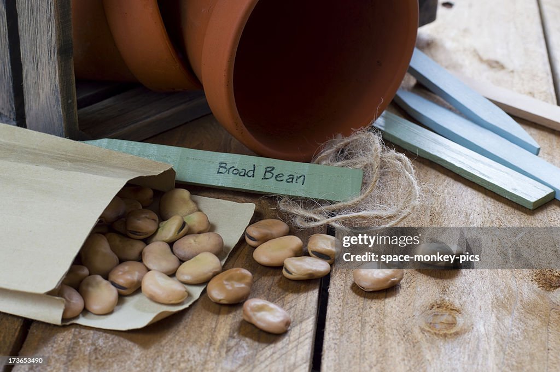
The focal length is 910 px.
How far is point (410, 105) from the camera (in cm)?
54.9
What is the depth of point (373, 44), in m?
0.50
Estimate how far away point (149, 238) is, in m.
0.42
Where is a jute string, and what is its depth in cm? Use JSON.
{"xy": [376, 186], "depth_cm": 47.1}
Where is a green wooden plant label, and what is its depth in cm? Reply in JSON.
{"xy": [246, 172], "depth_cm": 46.2}
